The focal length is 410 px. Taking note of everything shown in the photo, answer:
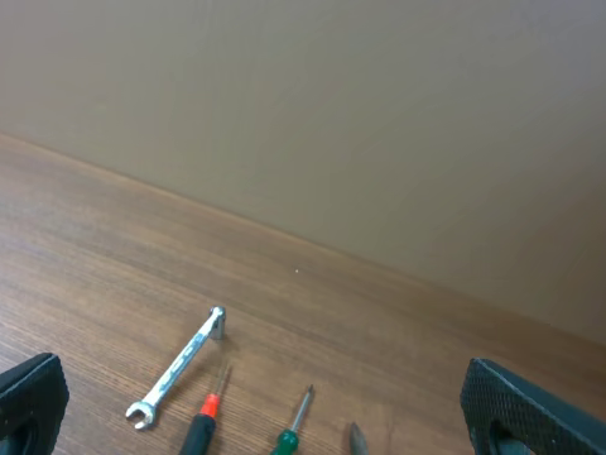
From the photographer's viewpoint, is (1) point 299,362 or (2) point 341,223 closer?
(1) point 299,362

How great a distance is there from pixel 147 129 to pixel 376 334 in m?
0.463

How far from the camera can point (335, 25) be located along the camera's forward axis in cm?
53.8

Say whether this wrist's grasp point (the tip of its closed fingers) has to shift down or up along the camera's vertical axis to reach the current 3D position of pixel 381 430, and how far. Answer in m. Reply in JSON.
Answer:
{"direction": "down", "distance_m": 0.135}

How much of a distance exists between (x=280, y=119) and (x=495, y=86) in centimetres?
28.0

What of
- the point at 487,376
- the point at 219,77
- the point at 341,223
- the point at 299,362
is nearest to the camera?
the point at 487,376

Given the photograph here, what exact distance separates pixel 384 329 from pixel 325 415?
16.8cm

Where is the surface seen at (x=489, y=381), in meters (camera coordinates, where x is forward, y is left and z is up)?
(0.089, -0.038, -0.032)

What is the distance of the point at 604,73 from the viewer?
51.2 centimetres

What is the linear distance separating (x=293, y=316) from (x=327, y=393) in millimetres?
107

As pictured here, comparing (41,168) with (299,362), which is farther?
(41,168)

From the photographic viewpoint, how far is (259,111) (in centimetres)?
59.6

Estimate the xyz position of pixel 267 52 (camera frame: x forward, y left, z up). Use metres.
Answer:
(0.563, 0.051, 0.242)

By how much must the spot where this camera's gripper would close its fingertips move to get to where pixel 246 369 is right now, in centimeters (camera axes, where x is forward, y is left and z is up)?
(26.7, 4.1, -9.2)

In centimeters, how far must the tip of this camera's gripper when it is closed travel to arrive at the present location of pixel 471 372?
4.7

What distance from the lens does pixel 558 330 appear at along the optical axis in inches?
24.69

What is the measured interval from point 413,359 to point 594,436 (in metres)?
0.409

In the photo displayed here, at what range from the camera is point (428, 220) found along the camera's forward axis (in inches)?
24.10

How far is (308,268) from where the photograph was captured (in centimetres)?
56.9

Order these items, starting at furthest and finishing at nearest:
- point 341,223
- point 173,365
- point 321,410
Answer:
point 341,223 > point 321,410 > point 173,365

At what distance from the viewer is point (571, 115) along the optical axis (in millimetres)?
533

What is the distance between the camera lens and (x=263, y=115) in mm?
597

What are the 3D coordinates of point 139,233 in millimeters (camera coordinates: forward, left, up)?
(518, 214, -7)

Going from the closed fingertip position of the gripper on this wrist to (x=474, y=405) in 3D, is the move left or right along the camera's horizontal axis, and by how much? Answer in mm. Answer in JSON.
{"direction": "right", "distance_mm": 47}

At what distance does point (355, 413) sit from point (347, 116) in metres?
0.384

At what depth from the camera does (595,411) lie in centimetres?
47.0

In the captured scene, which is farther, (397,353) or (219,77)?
(219,77)
